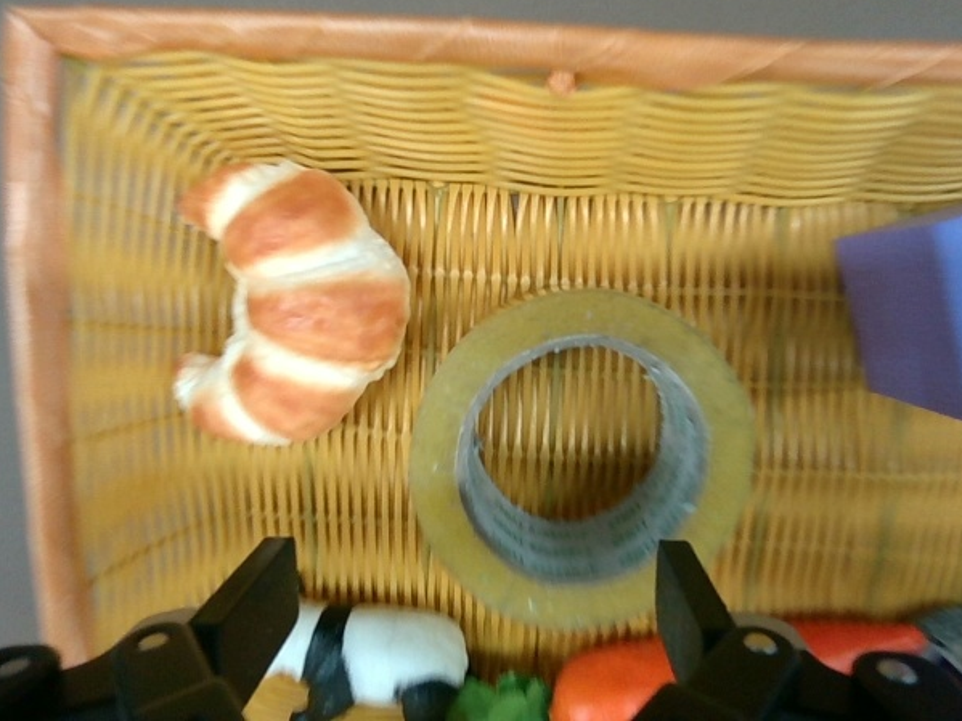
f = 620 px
Q: Suppose the croissant gets flicked horizontally so it leaves the picture as soon as possible. Does it go left or right?
A) left B) right
A: A
Q: Which direction, right or left, do you sweep the croissant to get it closer to the gripper, as the camera sees it?
A) left B) right
A: B
